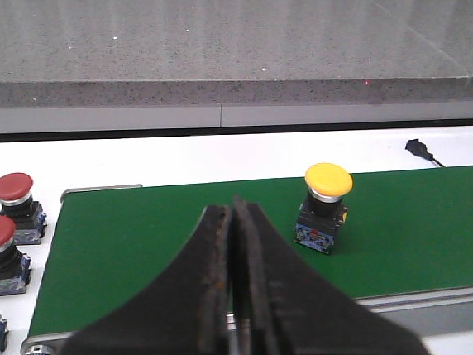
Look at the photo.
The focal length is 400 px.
Camera distance of the red button at (11, 187) (mm)? Leave out the unit. Answer: 401
Would a ruler show the yellow button at (327, 179) as wider than 18 mm? Answer: Yes
